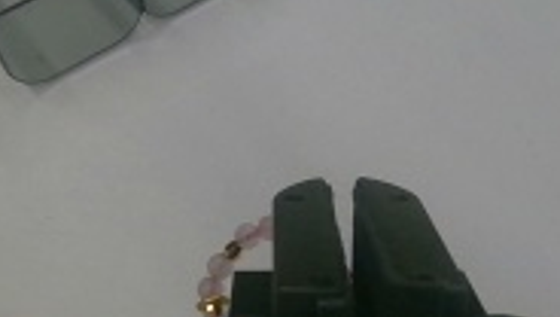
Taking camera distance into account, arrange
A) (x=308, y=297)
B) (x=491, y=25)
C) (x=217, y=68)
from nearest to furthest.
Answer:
(x=308, y=297), (x=217, y=68), (x=491, y=25)

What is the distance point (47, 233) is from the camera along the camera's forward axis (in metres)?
0.239

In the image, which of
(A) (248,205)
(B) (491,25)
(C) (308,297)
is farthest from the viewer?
(B) (491,25)

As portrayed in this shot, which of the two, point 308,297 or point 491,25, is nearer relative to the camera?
point 308,297

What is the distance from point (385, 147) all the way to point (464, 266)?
5.7 cm

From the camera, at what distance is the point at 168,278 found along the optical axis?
233 millimetres

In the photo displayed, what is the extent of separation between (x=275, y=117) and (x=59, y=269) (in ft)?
0.337

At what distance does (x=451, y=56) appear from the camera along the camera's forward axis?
0.965 ft

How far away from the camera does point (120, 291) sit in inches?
9.05

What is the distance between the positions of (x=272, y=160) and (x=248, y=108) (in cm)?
2.6

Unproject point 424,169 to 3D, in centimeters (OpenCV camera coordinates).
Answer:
(5.7, 0.4, 26.3)

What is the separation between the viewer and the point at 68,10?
279 mm

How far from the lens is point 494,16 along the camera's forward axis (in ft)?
1.009

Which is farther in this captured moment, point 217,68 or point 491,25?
point 491,25

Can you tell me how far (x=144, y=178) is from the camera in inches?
9.98

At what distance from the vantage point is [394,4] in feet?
1.009

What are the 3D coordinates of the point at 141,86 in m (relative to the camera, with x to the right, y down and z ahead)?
(-0.058, -0.029, 0.276)

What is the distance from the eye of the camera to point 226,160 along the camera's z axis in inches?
10.23

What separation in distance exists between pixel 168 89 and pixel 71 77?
0.135 ft

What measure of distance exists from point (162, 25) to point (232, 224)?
10.1 centimetres

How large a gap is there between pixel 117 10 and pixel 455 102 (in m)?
0.148

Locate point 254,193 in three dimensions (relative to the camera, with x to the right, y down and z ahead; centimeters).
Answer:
(-1.0, 1.4, 25.3)
